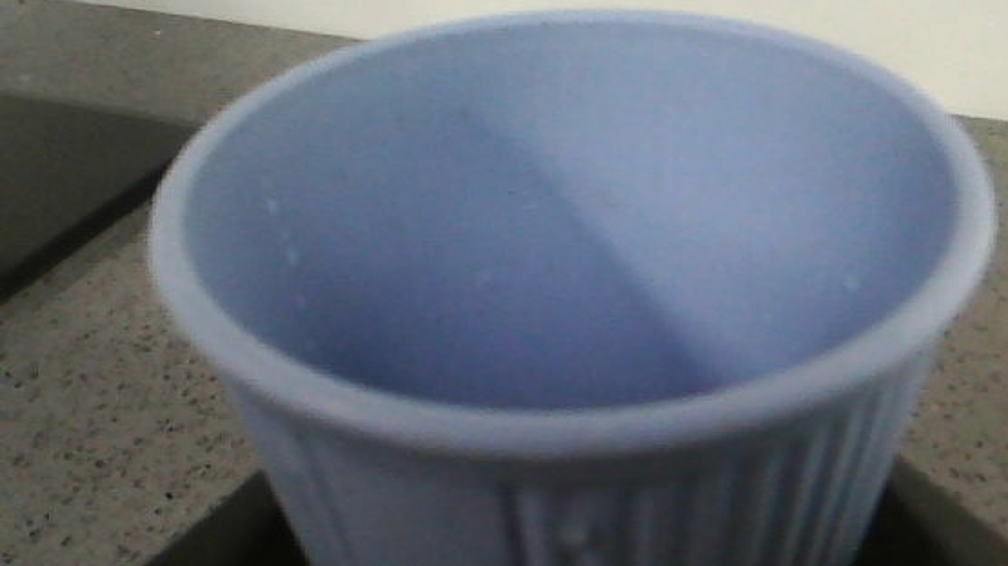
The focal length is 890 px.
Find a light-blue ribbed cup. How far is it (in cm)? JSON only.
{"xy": [571, 302], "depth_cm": 13.1}
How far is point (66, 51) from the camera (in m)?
0.42
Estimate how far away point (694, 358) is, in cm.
13.0
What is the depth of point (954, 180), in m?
0.08
